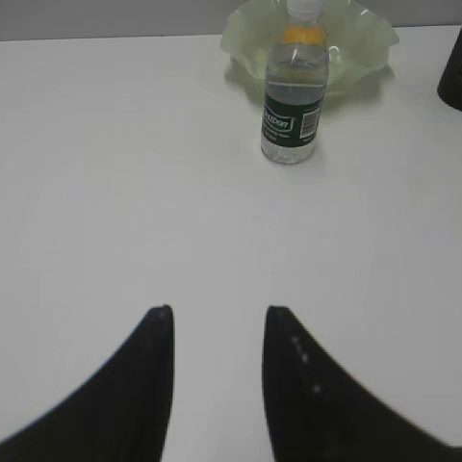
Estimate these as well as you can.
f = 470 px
Best lateral move for the gripper to line up with the bottle: right.
Gripper direction (vertical, image) to get away from the bottle: down.
